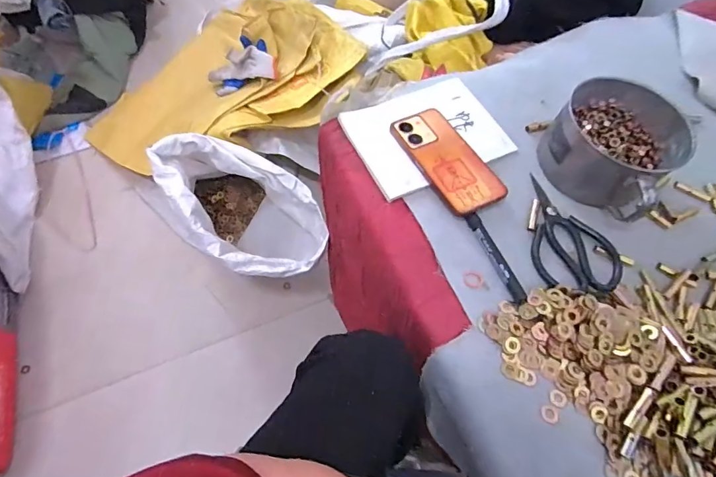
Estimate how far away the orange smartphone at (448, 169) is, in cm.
56.3
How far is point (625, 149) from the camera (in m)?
0.497
